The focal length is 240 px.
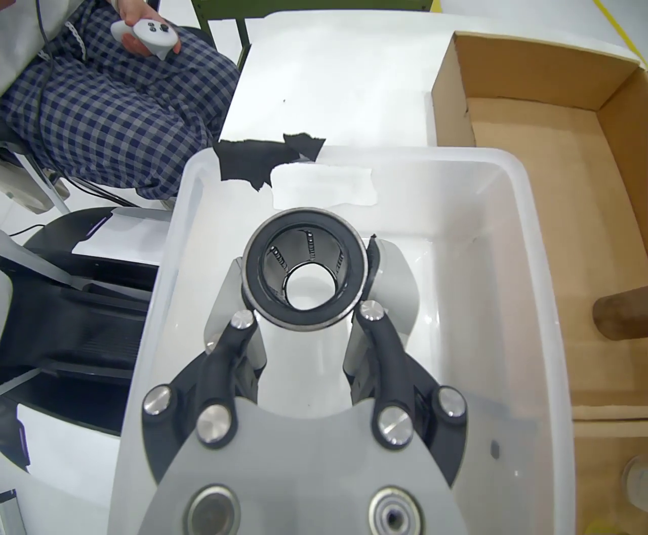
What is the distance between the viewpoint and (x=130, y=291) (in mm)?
587

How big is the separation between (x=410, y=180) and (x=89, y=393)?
691mm

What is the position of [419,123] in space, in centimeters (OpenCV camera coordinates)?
(11.6, -15.1, 26.1)

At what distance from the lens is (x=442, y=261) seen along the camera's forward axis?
0.204m

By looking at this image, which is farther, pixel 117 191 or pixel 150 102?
pixel 117 191

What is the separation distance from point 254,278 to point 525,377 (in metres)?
0.132

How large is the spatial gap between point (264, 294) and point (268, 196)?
10.0cm

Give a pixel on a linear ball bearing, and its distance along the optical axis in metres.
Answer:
[305,220], 0.111 metres

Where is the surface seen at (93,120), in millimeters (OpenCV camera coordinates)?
(-341, -213, 348)

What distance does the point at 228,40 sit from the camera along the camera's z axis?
1.257m

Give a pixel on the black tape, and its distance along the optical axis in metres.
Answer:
(264, 160), 0.145 metres

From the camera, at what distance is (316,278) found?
21.6cm

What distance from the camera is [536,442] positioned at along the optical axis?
0.301 ft

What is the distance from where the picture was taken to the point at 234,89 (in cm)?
45.9

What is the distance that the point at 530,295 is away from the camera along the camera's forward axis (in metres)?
0.108

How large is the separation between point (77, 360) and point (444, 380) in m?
0.675

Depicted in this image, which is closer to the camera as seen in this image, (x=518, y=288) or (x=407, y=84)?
(x=518, y=288)

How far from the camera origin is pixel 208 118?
0.467 metres

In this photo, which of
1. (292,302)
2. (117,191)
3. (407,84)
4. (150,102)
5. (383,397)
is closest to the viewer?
(383,397)
